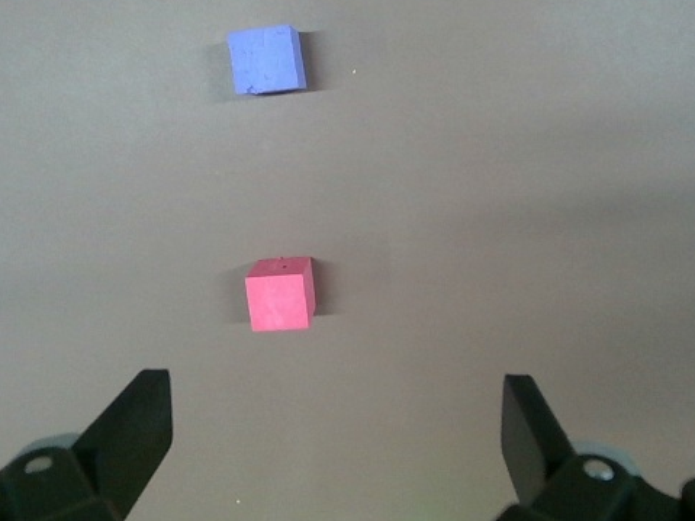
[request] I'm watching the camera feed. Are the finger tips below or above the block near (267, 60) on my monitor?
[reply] below
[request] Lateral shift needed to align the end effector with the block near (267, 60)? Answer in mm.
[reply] 90 millimetres left
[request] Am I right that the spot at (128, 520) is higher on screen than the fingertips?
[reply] no
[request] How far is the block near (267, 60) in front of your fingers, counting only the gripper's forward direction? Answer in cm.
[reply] 38.2 centimetres
